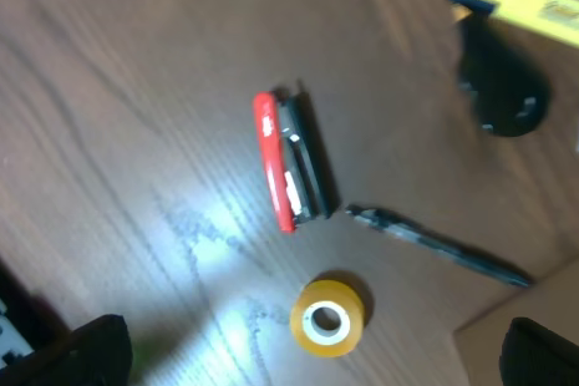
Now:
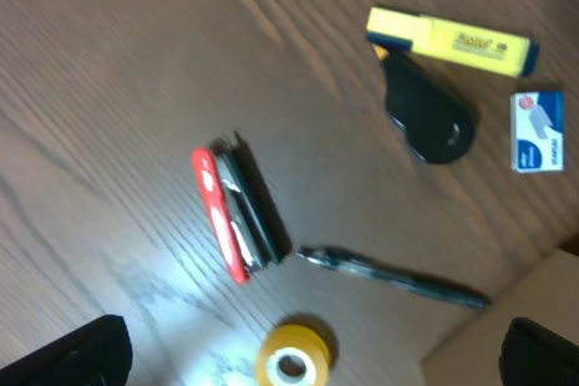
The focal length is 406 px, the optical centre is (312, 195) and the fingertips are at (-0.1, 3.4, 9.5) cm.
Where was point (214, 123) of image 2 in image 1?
[278, 70]
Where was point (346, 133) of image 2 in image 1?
[412, 95]
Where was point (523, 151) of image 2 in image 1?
out of view
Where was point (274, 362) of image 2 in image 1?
[310, 314]
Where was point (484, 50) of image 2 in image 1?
[574, 21]
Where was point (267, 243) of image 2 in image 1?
[318, 196]
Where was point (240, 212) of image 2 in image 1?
[296, 162]
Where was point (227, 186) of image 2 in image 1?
[285, 135]
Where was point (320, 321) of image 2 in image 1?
[359, 280]
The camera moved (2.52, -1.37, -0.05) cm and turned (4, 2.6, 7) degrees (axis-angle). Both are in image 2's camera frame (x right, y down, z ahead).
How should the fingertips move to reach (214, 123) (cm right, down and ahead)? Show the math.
Match in image 1: (278, 70)
Lens distortion: small
Without the rotation = (278, 70) rotated by (-4, -2.6, -7) degrees = (247, 106)
Disparity in x = 247 - 214 = 33 px
Pixels from centre = 247 - 312 = -65 px
Depth = (focal length * move right - pixels from centre * move ahead) / disparity = (406 * 2.52 - (-65) * (-0.05)) / 33 = (1023.12 - 3.25) / 33 = 1019.87 / 33 = 30.9 cm
Right of the camera = (x - centre x) * depth / focal length = (214 - 312) * 30.9 / 406 = -7.5 cm
Down from the camera = (y - centre y) * depth / focal length = (123 - 195) * 30.9 / 406 = -5.5 cm
Offset = (right, down, depth) - fingertips = (-7.5, -5.5, 30.9) - (-0.1, 3.4, 9.5) = (-7.4, -8.9, 21.4) cm
Would closing now pinch that exact spot? no
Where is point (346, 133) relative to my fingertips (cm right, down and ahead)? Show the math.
Match in image 1: (412, 95)
Lens distortion: small
Without the rotation = (412, 95) rotated by (-4, -2.6, -7) degrees = (380, 115)
Disparity in x = 380 - 346 = 34 px
Pixels from centre = 380 - 312 = 68 px
Depth = (focal length * move right - pixels from centre * move ahead) / disparity = (406 * 2.52 - 68 * (-0.05)) / 34 = (1023.12 - (-3.4)) / 34 = 1026.52 / 34 = 30.2 cm
Right of the camera = (x - centre x) * depth / focal length = (346 - 312) * 30.2 / 406 = 2.5 cm
Down from the camera = (y - centre y) * depth / focal length = (133 - 195) * 30.2 / 406 = -4.6 cm
Offset = (right, down, depth) - fingertips = (2.5, -4.6, 30.2) - (-0.1, 3.4, 9.5) = (2.6, -8.0, 20.7) cm
Would closing now pinch that exact spot? no
